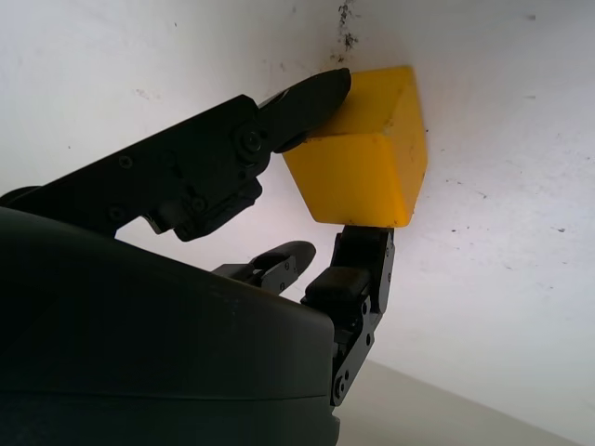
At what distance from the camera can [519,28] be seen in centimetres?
13.0

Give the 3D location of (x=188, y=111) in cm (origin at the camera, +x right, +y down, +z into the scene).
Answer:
(-7.3, -7.1, 22.8)

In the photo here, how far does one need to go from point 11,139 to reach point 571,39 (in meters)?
0.470

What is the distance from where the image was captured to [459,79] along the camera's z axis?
0.498 ft

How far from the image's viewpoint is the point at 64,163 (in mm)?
375

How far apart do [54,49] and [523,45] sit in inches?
10.16

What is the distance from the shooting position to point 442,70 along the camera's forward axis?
15.0cm

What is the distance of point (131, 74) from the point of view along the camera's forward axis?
219 millimetres

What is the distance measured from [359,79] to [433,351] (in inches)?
16.15

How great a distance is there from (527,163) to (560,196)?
30 mm

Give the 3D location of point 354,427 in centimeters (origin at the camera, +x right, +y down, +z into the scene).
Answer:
(10.3, 42.4, 75.4)

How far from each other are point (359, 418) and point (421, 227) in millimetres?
635

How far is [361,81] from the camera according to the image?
5.98 inches

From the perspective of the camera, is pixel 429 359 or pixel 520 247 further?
pixel 429 359

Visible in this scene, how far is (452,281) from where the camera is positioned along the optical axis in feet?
0.968

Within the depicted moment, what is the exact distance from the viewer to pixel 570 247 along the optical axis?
215mm

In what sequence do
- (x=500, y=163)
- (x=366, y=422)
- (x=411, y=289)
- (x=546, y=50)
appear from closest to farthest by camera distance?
(x=546, y=50) < (x=500, y=163) < (x=411, y=289) < (x=366, y=422)

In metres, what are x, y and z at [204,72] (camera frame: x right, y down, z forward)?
(-0.054, -0.082, 0.195)

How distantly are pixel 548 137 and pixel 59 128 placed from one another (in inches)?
14.12

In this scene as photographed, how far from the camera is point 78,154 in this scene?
0.345m

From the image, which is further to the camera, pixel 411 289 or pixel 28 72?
pixel 411 289

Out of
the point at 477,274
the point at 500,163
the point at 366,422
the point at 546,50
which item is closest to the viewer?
the point at 546,50

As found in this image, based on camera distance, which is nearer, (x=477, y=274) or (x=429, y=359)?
(x=477, y=274)
